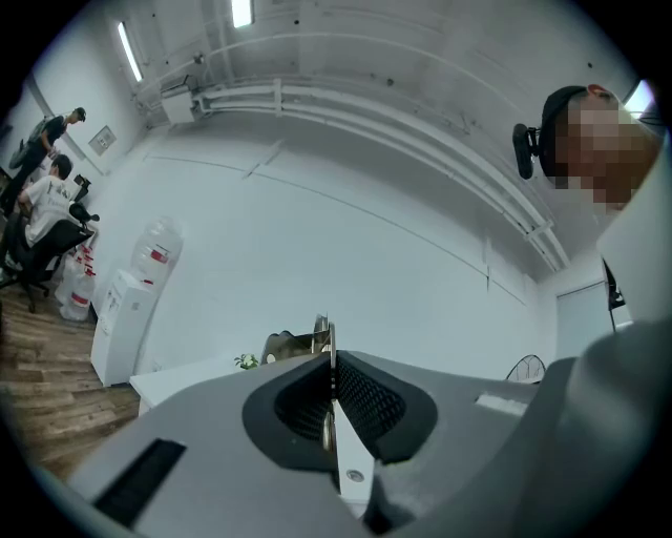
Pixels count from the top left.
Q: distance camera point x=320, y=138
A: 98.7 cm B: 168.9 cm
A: B
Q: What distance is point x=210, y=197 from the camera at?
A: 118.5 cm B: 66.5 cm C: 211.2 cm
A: A
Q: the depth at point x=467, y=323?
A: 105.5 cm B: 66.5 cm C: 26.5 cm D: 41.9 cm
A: A
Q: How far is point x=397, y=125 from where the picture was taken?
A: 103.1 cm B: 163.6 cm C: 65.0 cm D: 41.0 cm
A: A
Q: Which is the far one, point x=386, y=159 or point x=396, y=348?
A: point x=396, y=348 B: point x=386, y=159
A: B
